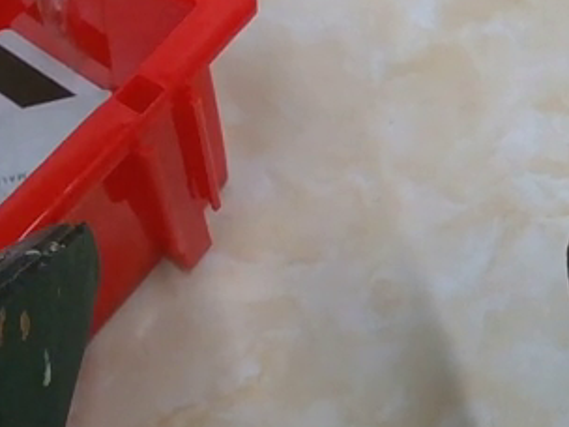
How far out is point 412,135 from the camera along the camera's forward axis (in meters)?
0.246

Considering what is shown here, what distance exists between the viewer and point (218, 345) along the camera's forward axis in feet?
0.718

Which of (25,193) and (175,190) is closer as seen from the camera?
(25,193)

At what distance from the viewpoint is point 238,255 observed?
230mm

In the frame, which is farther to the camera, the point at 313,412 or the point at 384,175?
the point at 384,175

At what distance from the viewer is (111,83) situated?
0.232 meters

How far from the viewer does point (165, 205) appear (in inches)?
7.78

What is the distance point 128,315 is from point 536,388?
0.357ft

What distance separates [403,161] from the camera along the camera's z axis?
242 millimetres

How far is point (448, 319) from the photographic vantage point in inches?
8.62

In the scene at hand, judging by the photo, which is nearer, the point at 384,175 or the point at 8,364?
the point at 8,364

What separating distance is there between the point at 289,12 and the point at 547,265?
118mm

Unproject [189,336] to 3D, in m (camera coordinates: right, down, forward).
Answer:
(-0.024, 0.032, 0.220)

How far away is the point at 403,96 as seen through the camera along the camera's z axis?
0.252 m

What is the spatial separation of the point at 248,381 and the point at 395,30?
124mm

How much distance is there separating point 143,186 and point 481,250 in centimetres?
9.8

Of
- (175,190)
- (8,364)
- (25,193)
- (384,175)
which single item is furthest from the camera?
(384,175)

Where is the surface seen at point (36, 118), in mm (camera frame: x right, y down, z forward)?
(-70, -27, 235)

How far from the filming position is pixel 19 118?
235 millimetres

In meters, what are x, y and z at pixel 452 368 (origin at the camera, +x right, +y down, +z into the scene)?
(0.044, 0.040, 0.213)

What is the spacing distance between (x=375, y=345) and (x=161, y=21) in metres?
0.099

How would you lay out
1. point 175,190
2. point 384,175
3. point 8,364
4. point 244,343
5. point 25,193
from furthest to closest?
point 384,175, point 244,343, point 175,190, point 25,193, point 8,364
